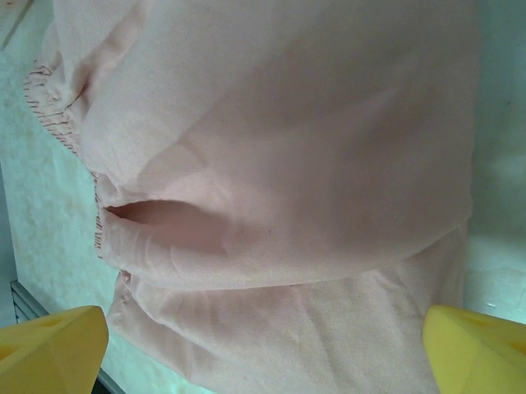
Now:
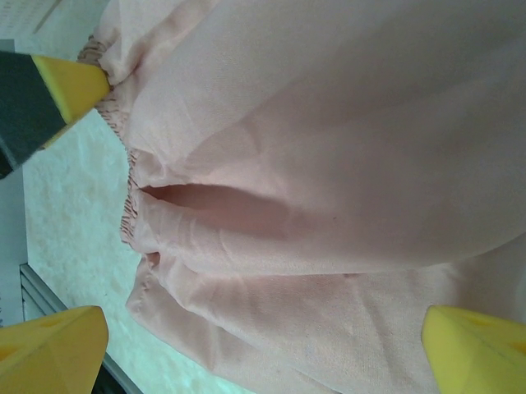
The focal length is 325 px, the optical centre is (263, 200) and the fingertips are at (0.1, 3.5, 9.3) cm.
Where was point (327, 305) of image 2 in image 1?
[275, 314]
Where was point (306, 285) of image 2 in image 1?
[258, 294]
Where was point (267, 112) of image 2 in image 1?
[201, 130]
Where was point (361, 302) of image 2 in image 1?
[304, 310]
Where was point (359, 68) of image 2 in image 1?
[275, 87]
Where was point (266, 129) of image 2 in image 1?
[205, 146]
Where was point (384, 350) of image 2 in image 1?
[327, 355]
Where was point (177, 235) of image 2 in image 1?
[133, 255]
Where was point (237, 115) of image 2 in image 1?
[173, 136]
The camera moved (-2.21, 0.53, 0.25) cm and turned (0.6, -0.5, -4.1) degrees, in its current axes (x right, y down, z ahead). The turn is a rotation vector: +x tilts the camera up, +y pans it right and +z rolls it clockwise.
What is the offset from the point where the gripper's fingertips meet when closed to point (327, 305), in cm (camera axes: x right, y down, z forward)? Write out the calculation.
Match in image 1: (275, 314)
Lens distortion: small
Corrected for the turn = (275, 314) rotated by (-0.6, 0.5, 4.1) degrees = (270, 319)
Disparity in x = 270 - 327 = -57 px
Pixels from centre = 270 - 263 = 7 px
Depth = (focal length · move right - pixels from centre · move ahead) / disparity = (325 · (-2.21) - 7 · 0.25) / (-57) = (-718.25 - 1.75) / (-57) = -720 / (-57) = 12.6 cm
Right of the camera = (x - centre x) · depth / focal length = (327 - 263) · 12.6 / 325 = 2.5 cm
Down from the camera = (y - centre y) · depth / focal length = (305 - 200) · 12.6 / 325 = 4.1 cm
From the fingertips = (right, down, depth) - fingertips = (2.5, 4.1, 12.6) - (0.1, 3.5, 9.3) = (2.4, 0.6, 3.3) cm
Would the fingertips close on that exact spot? no
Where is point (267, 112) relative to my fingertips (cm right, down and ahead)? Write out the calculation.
Match in image 1: (201, 130)
Lens distortion: small
Corrected for the turn = (201, 130) rotated by (-0.6, 0.5, 4.1) degrees = (209, 130)
Disparity in x = 209 - 267 = -58 px
Pixels from centre = 209 - 263 = -54 px
Depth = (focal length · move right - pixels from centre · move ahead) / disparity = (325 · (-2.21) - (-54) · 0.25) / (-58) = (-718.25 - (-13.5)) / (-58) = -704.75 / (-58) = 12.2 cm
Right of the camera = (x - centre x) · depth / focal length = (267 - 263) · 12.2 / 325 = 0.2 cm
Down from the camera = (y - centre y) · depth / focal length = (112 - 200) · 12.2 / 325 = -3.3 cm
From the fingertips = (right, down, depth) - fingertips = (0.2, -3.3, 12.2) - (0.1, 3.5, 9.3) = (0.1, -6.8, 2.9) cm
Would the fingertips close on that exact spot? no
